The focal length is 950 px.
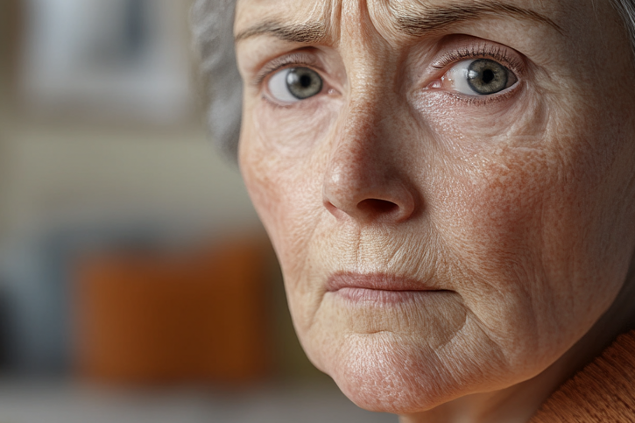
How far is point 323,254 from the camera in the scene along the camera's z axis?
0.55 meters

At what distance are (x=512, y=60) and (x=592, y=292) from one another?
14 cm

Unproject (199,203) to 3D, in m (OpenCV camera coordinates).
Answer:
(-0.48, -0.03, 3.80)

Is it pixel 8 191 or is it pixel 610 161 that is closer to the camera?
pixel 610 161

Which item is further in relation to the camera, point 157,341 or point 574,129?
point 157,341

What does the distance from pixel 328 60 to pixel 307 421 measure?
2.27 meters

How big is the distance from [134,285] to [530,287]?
242 centimetres

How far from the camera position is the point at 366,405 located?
517 mm

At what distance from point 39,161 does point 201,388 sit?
1.46 metres

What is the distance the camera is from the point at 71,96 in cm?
380

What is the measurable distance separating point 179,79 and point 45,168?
0.70m

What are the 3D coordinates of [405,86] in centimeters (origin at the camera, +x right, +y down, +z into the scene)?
(5, -7, 52)

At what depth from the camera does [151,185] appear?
150 inches

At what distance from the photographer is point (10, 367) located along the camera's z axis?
10.5 ft

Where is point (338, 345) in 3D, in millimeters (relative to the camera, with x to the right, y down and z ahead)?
(12, 76, 545)

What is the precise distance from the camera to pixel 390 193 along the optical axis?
503 mm

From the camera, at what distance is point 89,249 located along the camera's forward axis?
313 centimetres

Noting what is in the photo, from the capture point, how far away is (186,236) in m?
3.35

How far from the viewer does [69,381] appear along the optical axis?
3.01 metres

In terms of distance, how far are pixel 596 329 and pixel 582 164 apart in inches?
5.0

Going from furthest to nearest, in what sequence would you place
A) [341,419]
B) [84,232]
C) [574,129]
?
1. [84,232]
2. [341,419]
3. [574,129]

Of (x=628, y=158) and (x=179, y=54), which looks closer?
(x=628, y=158)

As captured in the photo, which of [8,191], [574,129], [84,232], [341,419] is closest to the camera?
[574,129]
